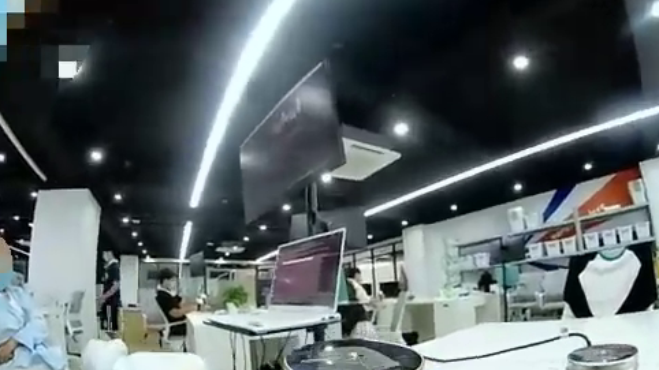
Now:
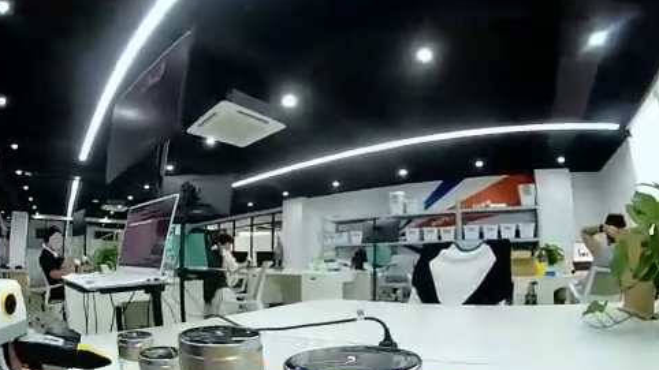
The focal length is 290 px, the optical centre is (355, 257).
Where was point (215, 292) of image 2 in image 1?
[354, 326]
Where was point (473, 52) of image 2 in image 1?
[561, 51]
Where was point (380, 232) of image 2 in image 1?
[507, 252]
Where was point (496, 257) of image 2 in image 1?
[641, 262]
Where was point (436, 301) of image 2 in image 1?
[590, 314]
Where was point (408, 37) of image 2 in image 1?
[503, 47]
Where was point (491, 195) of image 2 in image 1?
[604, 198]
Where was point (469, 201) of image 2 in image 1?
[585, 207]
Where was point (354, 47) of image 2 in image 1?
[452, 65]
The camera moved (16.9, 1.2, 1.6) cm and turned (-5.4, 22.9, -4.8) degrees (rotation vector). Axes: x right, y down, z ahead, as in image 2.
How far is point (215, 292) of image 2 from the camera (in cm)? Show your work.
Same point in image 1: (354, 326)
Lens distortion: too large to triangulate
Depth ≈ 196.0 cm
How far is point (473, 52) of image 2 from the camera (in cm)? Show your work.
Same point in image 1: (561, 51)
Lens distortion: too large to triangulate
Depth ≈ 195.1 cm
